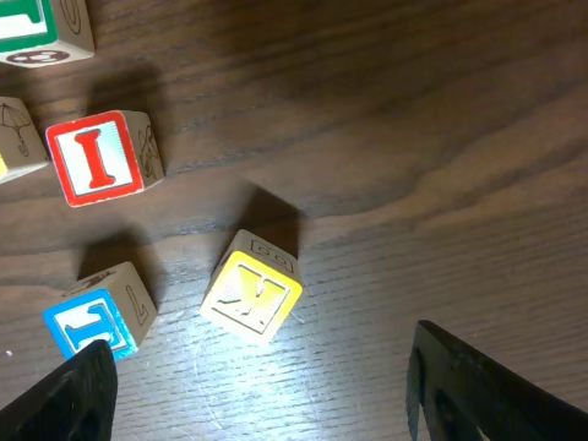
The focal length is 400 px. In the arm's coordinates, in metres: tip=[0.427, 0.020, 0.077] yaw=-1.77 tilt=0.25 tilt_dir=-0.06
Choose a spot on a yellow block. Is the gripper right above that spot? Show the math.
Yellow block: pixel (252, 294)
Going straight down, the gripper lands at: (256, 284)
Offset right in the picture ~ -0.001 m
Offset up in the picture ~ -0.004 m
Picture right, in the arm's axes = (cos(yaw), sin(yaw)) = (cos(-1.77), sin(-1.77)) = (-0.198, -0.980)
Picture up, in the arm's axes = (-sin(yaw), cos(yaw)) = (0.980, -0.198)
Move = offset right * picture right + offset up * picture up = -0.001 * (-0.198, -0.980) + (-0.004) * (0.980, -0.198) = (-0.004, 0.002) m
Goal = tip + move = (0.427, 0.020) + (-0.004, 0.002) = (0.423, 0.022) m
Distance to move = sqrt((-0.004)**2 + 0.002**2) = 0.004 m
Lined up (within 0.02 m)? 0.004 < 0.02, so yes
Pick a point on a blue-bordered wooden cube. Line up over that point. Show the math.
Blue-bordered wooden cube: pixel (105, 311)
Going straight down, the gripper lands at: (256, 284)
Offset right in the picture ~ -0.059 m
Offset up in the picture ~ -0.013 m
Picture right, in the arm's axes = (cos(yaw), sin(yaw)) = (cos(-1.77), sin(-1.77)) = (-0.198, -0.980)
Picture up, in the arm's axes = (-sin(yaw), cos(yaw)) = (0.980, -0.198)
Move = offset right * picture right + offset up * picture up = -0.059 * (-0.198, -0.980) + (-0.013) * (0.980, -0.198) = (-0.001, 0.060) m
Goal = tip + move = (0.427, 0.020) + (-0.001, 0.060) = (0.426, 0.080) m
Distance to move = sqrt((-0.001)**2 + 0.060**2) = 0.060 m
Lined up already (within 0.02 m)? 0.060 >= 0.02, so no
